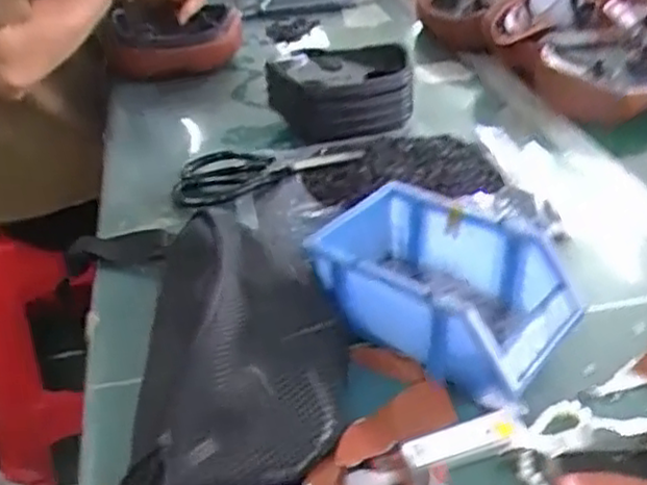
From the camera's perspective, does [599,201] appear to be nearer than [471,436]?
No

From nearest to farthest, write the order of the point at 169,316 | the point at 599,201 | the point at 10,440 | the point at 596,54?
1. the point at 169,316
2. the point at 599,201
3. the point at 596,54
4. the point at 10,440

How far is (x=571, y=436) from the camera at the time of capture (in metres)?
0.485

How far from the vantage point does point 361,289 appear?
0.541m

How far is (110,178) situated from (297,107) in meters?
0.317

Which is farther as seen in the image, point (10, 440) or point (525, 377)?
point (10, 440)

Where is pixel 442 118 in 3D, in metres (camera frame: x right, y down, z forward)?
(0.168, -0.177, 1.074)

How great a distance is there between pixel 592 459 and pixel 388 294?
0.167 m

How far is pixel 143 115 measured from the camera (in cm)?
104.3

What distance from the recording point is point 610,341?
1.905 ft

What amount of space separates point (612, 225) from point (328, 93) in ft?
1.208

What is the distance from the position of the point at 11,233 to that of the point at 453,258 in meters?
0.843

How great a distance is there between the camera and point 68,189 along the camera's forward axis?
1.092 meters

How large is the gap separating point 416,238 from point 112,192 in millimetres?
591

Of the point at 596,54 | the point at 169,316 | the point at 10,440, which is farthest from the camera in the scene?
the point at 10,440

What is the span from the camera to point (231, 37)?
42.77 inches

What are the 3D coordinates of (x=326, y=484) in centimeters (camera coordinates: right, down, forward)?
(0.2, 14.4, 44.9)

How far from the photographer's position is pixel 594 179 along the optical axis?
0.891 metres

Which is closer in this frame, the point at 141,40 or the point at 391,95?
the point at 391,95

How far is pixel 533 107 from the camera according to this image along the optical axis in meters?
0.984

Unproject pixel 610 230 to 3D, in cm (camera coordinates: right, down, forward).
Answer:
(33.2, -1.4, 88.3)

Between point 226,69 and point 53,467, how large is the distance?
80.1cm

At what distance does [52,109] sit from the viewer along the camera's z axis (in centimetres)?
106.9
